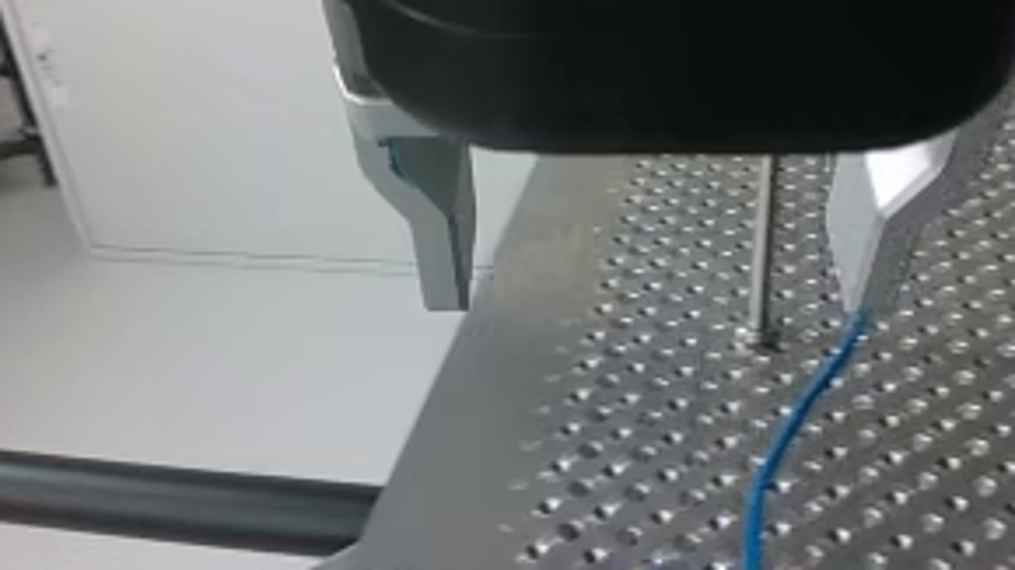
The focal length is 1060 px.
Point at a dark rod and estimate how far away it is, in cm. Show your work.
Pixel: (96, 498)
Edges: (93, 531), (100, 461)
Apparent size = sqrt((100 - 93)^2 + (531 - 461)^2) = 70 px
Actual size: about 2.8 cm
Depth = focal length * actual size / apparent size = 1060 * 2.8 / 70 = 42.4 cm
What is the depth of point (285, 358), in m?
1.565
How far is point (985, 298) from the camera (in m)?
0.474
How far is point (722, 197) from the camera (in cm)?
56.4
